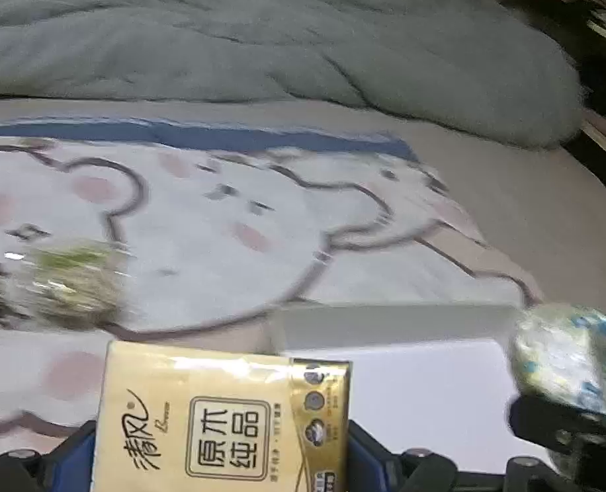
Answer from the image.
<question>how far away is the foil packet at <581, 360> from the camera in this shot</question>
<answer>17 centimeters</answer>
<question>The tissue pack at <225, 442> is how far from the camera?</question>
<answer>12 centimeters</answer>
<question>What distance separates the bear-print blanket at <196, 204> from the camera?</question>
<answer>51 centimeters</answer>
